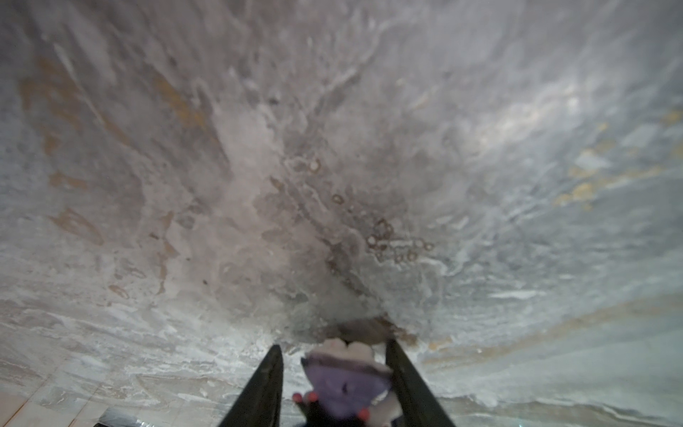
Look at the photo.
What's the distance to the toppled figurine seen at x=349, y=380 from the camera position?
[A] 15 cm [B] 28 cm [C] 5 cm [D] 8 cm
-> [D] 8 cm
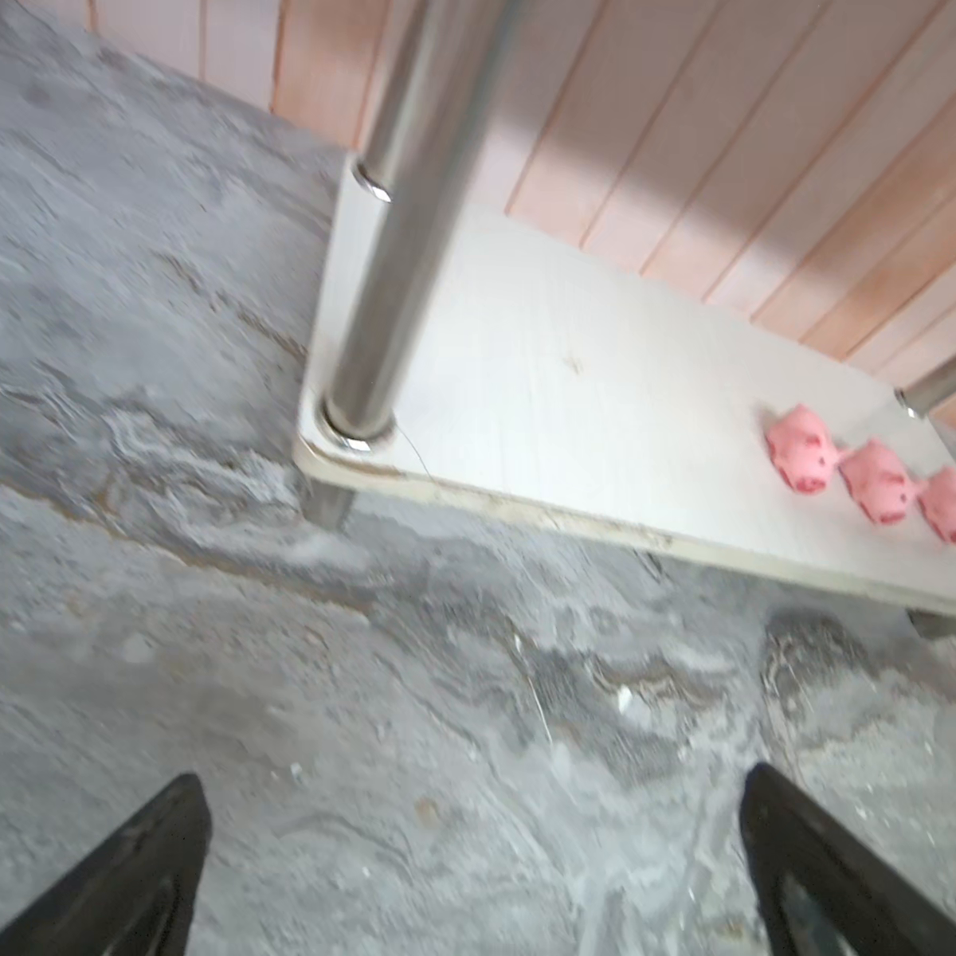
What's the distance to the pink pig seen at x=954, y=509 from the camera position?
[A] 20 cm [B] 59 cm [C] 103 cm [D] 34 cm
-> [D] 34 cm
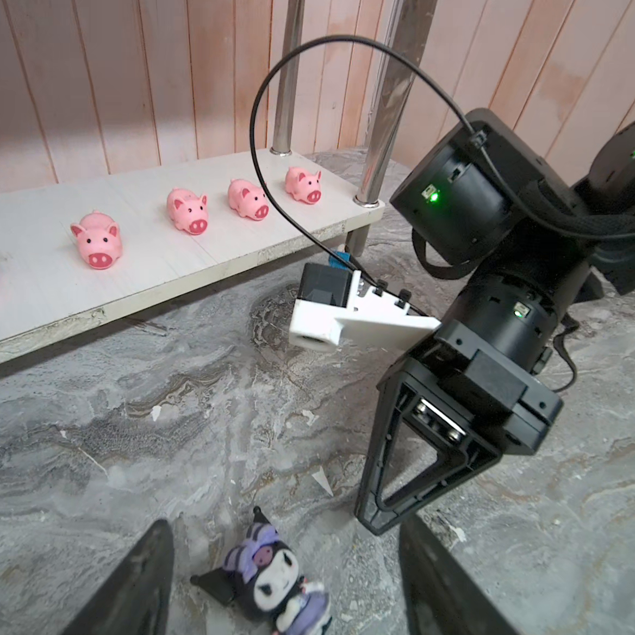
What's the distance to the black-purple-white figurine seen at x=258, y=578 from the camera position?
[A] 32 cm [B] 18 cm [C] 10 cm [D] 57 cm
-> [B] 18 cm
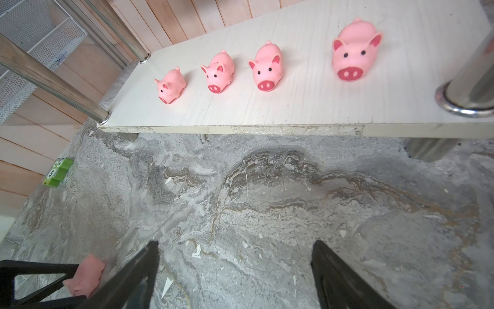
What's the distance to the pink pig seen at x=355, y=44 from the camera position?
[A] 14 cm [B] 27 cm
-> [A] 14 cm
